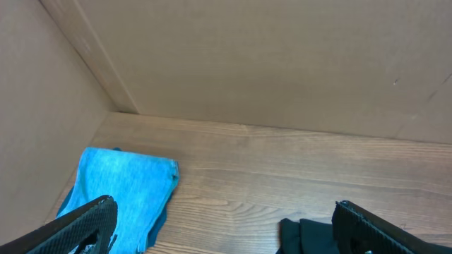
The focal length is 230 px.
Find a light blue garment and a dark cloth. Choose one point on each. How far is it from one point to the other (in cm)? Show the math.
Light blue garment: at (132, 176), depth ≈ 55.6 cm
Dark cloth: at (306, 235), depth ≈ 52.4 cm
Gap in the image plane ≈ 43.3 cm
Depth gap = 55.6 − 52.4 = 3.2 cm
Total distance = √(gap in the image plane² + depth gap²) = √(43.3² + 3.2²) = 43.4 cm
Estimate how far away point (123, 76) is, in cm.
65.0
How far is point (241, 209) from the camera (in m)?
0.591
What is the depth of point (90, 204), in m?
0.081
